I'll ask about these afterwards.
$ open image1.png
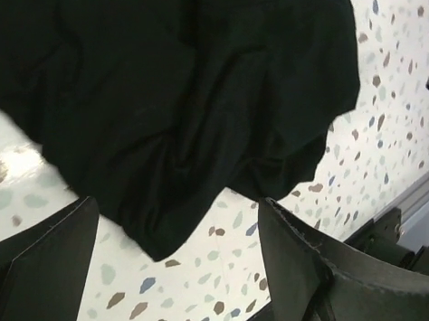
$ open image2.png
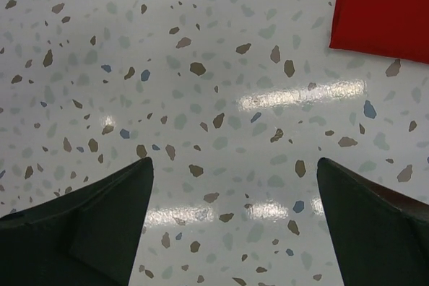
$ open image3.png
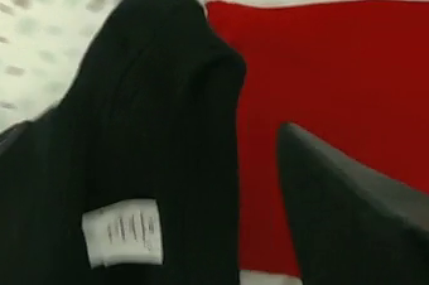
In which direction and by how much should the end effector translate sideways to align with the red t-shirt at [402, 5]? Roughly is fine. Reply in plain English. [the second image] Compared with the fingertips, the red t-shirt at [402, 5] sits off to the side by 17 cm right.
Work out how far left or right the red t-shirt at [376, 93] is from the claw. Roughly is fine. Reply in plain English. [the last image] To be in line with the red t-shirt at [376, 93], the fingertips should slide 17 cm right.
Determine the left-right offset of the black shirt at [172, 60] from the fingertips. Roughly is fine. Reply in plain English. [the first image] Measured sideways from the fingers, the position of the black shirt at [172, 60] is 1 cm left.
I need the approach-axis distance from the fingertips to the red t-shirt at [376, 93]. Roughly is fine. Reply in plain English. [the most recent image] Measured along the approach axis, the fingertips are short of the red t-shirt at [376, 93] by 15 cm.
